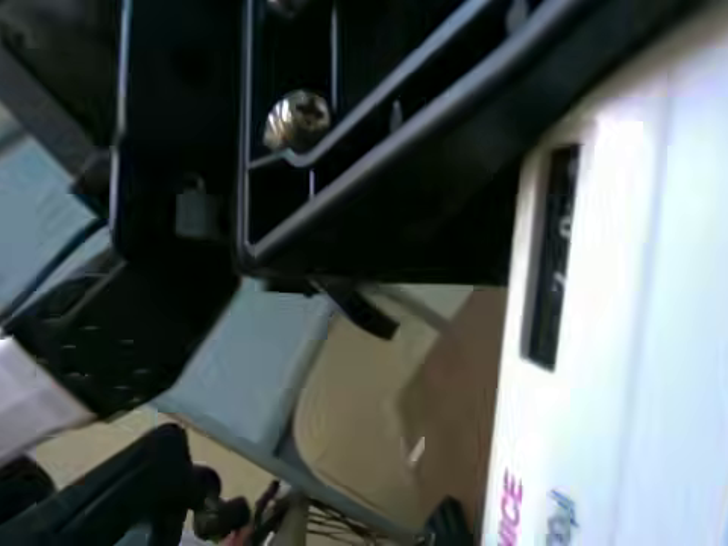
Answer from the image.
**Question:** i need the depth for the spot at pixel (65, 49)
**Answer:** Measured from the camera, the spot at pixel (65, 49) is 17.2 cm away.

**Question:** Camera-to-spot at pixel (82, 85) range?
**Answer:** From the viewpoint of this photo, the spot at pixel (82, 85) is 17.8 cm away.

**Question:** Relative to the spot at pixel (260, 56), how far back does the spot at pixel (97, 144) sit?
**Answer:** Compared with the spot at pixel (260, 56), the spot at pixel (97, 144) is farther from the lens by 9.0 cm.

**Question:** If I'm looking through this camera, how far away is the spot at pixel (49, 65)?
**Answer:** The picture puts the spot at pixel (49, 65) at a depth of 17.7 cm.

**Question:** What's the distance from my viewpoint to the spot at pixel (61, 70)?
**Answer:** The camera is separated from the spot at pixel (61, 70) by 17.7 cm.

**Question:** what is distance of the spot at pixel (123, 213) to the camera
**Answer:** The picture puts the spot at pixel (123, 213) at a depth of 17.9 cm.

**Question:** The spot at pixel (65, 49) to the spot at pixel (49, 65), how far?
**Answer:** The spot at pixel (49, 65) lies at a distance from the spot at pixel (65, 49) of about 1.0 cm.

